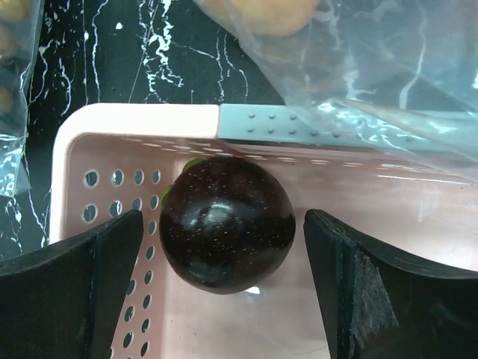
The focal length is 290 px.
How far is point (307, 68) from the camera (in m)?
0.16
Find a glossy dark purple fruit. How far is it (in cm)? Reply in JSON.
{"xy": [228, 220], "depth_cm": 12.0}
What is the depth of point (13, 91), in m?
0.17
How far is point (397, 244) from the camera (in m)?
0.15
